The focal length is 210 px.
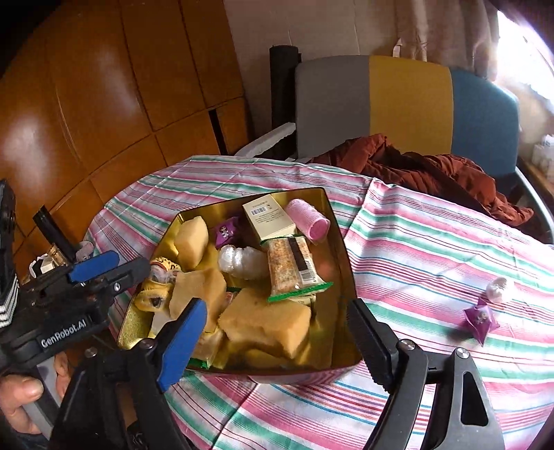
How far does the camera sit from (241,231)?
13.77 inches

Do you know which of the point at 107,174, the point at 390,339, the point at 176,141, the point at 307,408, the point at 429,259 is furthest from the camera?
the point at 176,141

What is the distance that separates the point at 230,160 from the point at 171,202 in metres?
0.250

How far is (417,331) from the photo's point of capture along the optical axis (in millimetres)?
194

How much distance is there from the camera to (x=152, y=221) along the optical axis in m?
0.487

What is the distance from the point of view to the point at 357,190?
40.7 cm

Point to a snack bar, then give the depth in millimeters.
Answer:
[293, 268], 217 millimeters

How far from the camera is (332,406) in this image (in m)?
0.157

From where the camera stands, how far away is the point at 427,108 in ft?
1.895

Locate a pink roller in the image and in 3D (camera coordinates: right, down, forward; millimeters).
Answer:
(306, 220), at (40, -29, 276)

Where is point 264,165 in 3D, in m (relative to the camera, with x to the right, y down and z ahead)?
(-0.034, -0.218, 0.575)

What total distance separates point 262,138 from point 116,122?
0.682 m

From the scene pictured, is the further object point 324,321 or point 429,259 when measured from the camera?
point 429,259

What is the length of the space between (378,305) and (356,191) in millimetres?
254

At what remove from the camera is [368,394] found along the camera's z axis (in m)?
0.157

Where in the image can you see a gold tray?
[341, 249]

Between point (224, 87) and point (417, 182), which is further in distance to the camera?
point (224, 87)

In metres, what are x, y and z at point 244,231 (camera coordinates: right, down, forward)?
(-0.052, -0.019, 0.353)

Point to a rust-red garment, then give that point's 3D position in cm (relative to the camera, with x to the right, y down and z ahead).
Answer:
[433, 166], at (40.9, -19.6, 41.6)

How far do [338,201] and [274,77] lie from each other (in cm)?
102.8

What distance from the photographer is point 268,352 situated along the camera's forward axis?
0.204 metres
